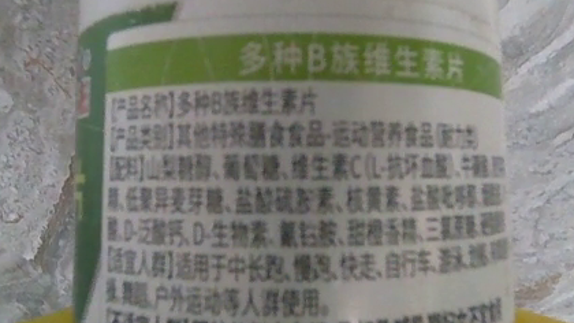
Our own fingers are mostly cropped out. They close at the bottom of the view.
### how far the white bottle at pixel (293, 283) from gripper fingers
about 0.051 metres

